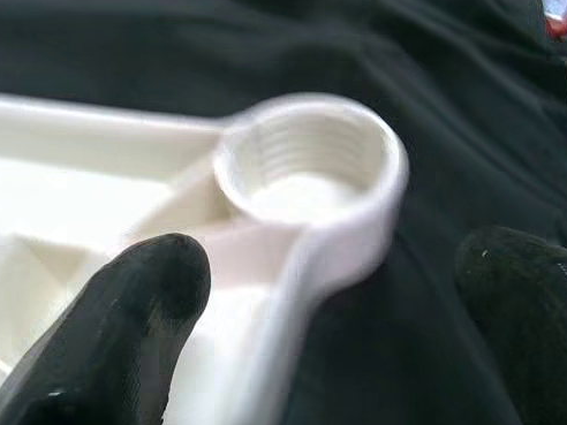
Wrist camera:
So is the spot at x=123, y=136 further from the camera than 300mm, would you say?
No.

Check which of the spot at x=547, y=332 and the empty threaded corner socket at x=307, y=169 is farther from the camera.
The empty threaded corner socket at x=307, y=169.

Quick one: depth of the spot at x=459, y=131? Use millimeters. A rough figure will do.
181mm.

